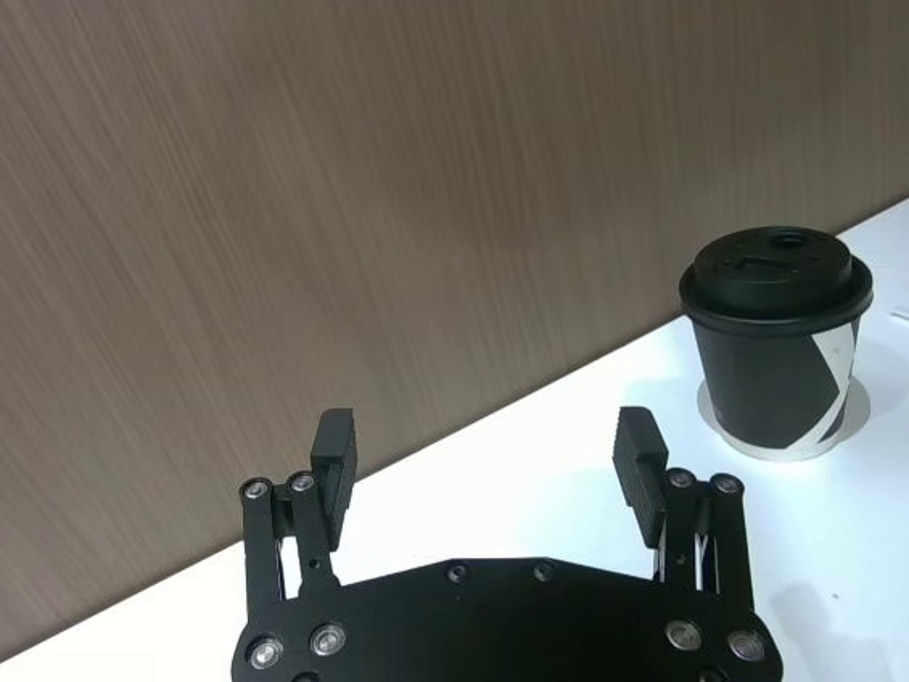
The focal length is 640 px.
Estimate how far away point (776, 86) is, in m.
0.48
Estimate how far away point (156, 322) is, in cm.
33.9
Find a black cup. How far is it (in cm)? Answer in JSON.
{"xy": [777, 296], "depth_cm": 29.1}
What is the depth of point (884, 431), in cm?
33.9
